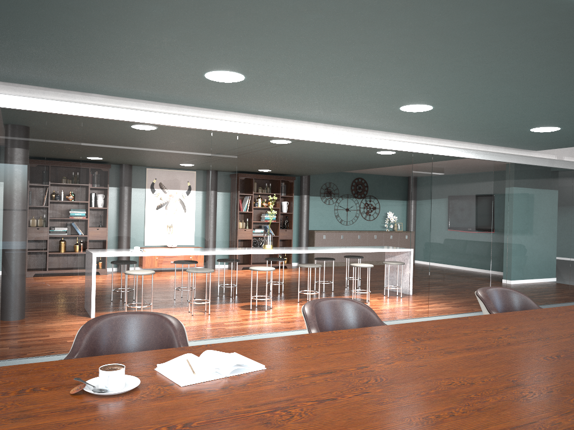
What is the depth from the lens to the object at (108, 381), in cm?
132.4
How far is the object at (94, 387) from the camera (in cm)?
130.6
